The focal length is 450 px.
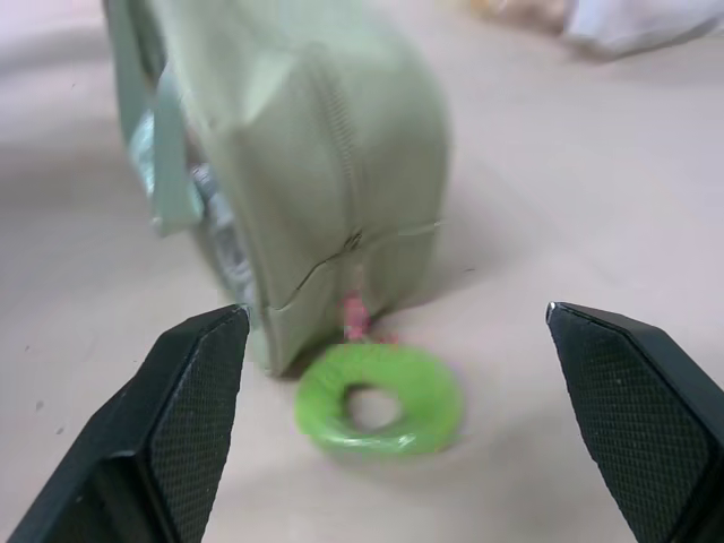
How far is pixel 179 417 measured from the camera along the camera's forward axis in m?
0.064

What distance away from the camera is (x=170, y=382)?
6.5 centimetres

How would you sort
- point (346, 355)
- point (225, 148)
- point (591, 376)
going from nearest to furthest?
point (591, 376)
point (225, 148)
point (346, 355)

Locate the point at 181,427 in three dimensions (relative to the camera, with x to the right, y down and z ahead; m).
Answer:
(-0.025, 0.023, 0.065)

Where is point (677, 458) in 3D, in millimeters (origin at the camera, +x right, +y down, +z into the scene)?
(45, 26, 62)

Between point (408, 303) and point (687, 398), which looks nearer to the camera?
point (687, 398)

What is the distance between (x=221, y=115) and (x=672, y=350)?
132mm

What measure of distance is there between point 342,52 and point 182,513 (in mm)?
145

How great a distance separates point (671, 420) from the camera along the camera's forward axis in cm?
6.3

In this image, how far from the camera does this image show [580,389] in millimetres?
89

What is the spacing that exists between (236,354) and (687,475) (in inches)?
3.05

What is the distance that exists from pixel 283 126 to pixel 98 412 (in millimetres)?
109

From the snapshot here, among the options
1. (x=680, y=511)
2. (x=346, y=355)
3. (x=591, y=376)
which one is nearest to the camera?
(x=680, y=511)

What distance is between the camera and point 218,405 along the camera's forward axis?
0.262 ft

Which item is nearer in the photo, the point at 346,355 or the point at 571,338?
the point at 571,338

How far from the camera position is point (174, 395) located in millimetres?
63

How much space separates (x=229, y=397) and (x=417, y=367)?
11.7 cm

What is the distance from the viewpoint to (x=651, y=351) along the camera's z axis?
71mm

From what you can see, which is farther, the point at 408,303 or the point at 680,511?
the point at 408,303

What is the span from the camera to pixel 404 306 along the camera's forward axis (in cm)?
22.6

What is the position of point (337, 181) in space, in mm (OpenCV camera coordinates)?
(-7, -32, 159)

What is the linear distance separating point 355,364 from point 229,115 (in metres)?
0.113

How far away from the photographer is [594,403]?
3.28 inches
